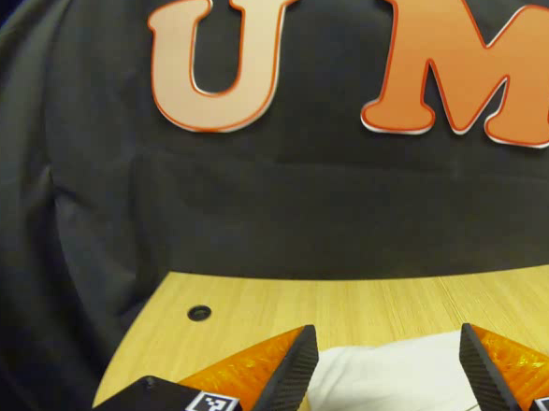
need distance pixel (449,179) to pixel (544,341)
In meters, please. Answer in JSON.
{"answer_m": 0.431}
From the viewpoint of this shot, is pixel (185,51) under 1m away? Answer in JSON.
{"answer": true}
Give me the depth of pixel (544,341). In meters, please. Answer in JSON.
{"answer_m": 0.343}
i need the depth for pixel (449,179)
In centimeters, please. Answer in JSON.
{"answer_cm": 46.4}
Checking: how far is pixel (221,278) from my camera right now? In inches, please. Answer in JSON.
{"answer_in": 30.0}
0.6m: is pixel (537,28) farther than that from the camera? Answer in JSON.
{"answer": false}
